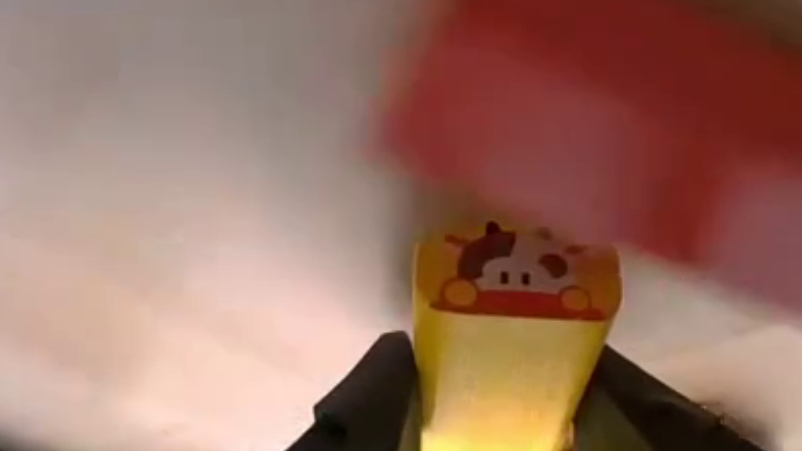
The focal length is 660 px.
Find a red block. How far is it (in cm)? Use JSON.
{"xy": [713, 190], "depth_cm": 6.8}
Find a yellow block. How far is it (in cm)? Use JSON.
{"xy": [505, 374], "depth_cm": 8.6}
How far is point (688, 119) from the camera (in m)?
0.063
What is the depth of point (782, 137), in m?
0.065
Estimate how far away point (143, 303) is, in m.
0.126
